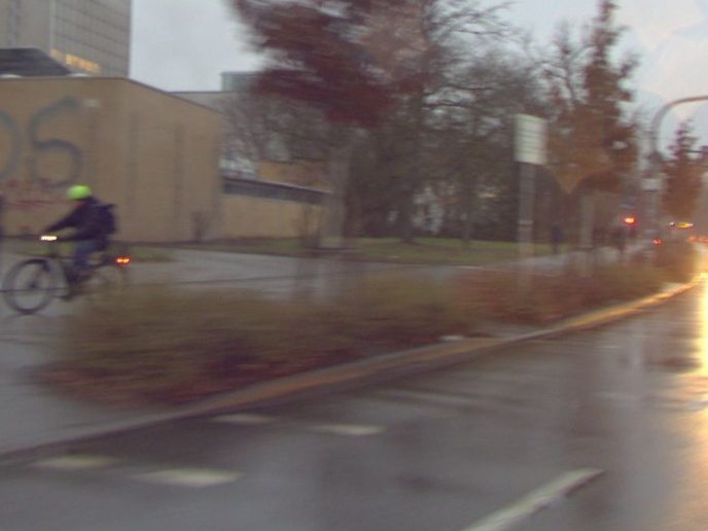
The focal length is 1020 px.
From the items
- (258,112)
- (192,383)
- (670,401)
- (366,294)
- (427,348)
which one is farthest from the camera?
(258,112)

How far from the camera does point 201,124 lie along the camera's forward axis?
4317cm

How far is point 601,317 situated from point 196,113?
1045 inches

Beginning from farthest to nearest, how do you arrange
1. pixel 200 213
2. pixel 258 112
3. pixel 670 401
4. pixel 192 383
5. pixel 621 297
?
pixel 200 213
pixel 258 112
pixel 621 297
pixel 670 401
pixel 192 383

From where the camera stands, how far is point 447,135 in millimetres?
31771

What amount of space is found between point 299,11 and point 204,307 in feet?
10.5

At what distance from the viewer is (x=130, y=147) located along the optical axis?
3600cm

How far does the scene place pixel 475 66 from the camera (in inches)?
1222

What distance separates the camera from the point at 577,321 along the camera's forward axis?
58.4 ft

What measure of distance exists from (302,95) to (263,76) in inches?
20.3

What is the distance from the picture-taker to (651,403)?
9.42 m

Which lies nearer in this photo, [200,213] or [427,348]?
[427,348]

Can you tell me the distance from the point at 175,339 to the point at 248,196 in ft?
139

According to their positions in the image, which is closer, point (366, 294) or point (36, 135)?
point (366, 294)

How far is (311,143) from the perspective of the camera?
3599 centimetres

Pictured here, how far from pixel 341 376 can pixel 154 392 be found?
236 cm

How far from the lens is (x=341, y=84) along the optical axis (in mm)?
11331

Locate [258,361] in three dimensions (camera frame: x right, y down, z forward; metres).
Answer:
(-0.88, 0.84, 9.30)

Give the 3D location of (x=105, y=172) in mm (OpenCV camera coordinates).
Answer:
(-8791, -3168, 35255)

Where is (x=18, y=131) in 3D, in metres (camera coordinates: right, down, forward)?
(-12.28, -4.70, 35.84)

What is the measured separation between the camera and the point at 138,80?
3631cm

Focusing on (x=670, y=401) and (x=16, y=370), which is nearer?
(x=16, y=370)

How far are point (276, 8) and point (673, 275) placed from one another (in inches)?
785
